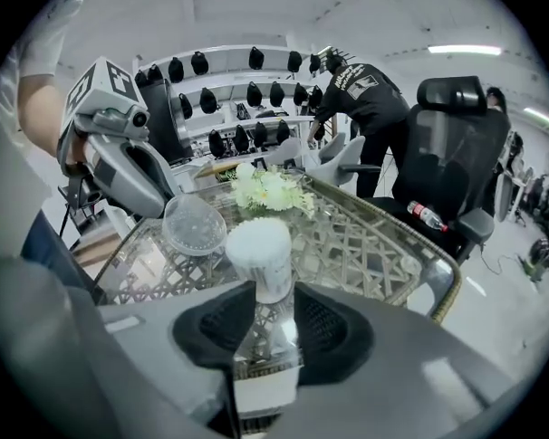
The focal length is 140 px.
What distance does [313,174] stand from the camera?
69.7cm

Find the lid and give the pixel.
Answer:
(194,226)

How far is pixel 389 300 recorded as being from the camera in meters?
0.112

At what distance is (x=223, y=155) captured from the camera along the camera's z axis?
4.196ft

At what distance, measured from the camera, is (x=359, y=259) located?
0.173 metres

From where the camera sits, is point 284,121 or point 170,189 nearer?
point 170,189

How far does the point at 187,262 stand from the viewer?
0.209 metres

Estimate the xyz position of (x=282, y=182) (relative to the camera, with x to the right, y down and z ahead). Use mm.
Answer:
(16, -79, 283)

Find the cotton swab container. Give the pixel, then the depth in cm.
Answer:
(261, 254), 9.6 cm

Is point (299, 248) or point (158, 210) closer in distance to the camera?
point (158, 210)

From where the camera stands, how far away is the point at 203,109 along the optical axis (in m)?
0.955

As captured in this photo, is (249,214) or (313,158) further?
(313,158)

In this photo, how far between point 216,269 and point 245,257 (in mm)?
131

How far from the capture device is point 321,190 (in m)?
0.390

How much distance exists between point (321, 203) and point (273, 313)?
10.35 inches

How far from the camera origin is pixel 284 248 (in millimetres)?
100

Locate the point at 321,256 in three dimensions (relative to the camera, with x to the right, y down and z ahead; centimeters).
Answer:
(6.8, 5.5, 19.1)

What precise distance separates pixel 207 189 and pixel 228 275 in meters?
0.460

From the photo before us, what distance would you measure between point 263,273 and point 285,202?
190mm
